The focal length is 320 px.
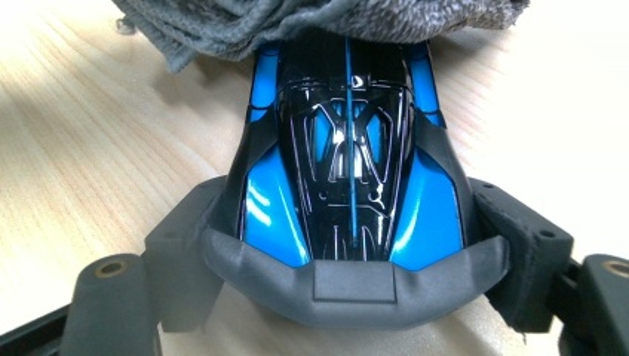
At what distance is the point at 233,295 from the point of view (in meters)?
0.096

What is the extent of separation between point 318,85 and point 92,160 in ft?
0.309

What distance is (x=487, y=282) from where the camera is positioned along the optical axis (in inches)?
2.45

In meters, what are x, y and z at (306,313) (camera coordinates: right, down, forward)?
(-0.001, 0.024, 0.057)

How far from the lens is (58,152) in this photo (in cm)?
12.2

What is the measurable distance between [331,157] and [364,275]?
0.028 meters

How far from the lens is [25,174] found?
4.62 inches

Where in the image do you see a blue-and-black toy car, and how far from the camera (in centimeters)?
[349,171], 7.3 centimeters

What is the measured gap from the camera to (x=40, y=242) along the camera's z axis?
0.104 metres

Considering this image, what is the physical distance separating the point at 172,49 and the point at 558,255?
0.419 ft

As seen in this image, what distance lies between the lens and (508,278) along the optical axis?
68 mm

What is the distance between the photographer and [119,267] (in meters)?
0.061

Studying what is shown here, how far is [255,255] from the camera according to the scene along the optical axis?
63 millimetres

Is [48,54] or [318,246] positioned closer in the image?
[318,246]

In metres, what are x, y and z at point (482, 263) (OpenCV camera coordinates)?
(0.033, 0.017, 0.063)

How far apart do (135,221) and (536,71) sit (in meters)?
0.176

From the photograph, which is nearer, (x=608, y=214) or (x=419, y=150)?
(x=419, y=150)

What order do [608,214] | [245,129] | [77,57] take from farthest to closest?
1. [77,57]
2. [608,214]
3. [245,129]
